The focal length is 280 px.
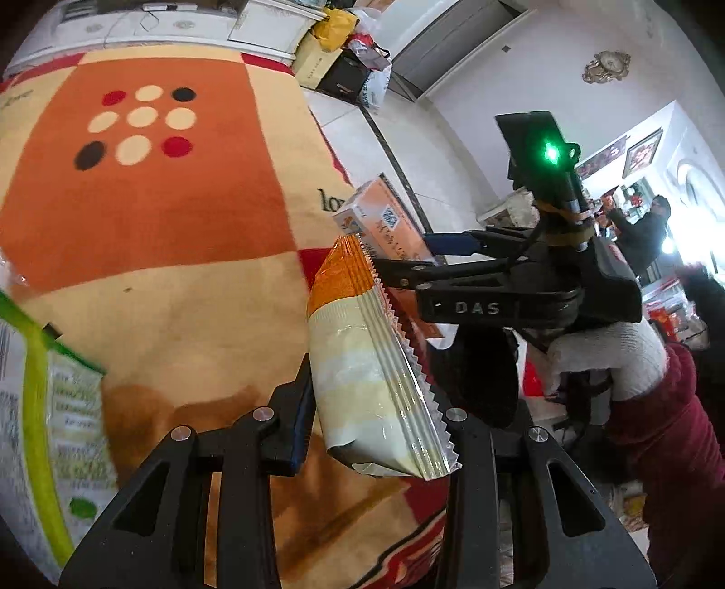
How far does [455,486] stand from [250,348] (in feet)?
0.507

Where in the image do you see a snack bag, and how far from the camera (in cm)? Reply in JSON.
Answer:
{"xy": [367, 372], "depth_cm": 8.5}

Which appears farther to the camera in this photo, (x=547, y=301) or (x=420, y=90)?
(x=420, y=90)

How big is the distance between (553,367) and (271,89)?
45.1 cm

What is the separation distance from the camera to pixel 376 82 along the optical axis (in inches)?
56.58

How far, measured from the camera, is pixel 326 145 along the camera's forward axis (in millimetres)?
321

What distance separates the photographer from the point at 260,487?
53 millimetres

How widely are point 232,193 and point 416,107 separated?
10.172ft

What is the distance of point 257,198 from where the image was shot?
22.2 centimetres

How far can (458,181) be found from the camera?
210.7 cm

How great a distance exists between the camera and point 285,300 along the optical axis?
0.205 metres

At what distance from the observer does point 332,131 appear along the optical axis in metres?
1.261

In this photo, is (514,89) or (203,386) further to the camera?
(514,89)

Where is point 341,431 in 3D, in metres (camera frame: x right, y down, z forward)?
(-0.005, 0.041, 0.078)

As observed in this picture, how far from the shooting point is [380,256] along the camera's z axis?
189 mm

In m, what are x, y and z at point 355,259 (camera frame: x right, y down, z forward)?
(-0.002, -0.016, 0.123)

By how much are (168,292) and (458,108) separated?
326.7cm
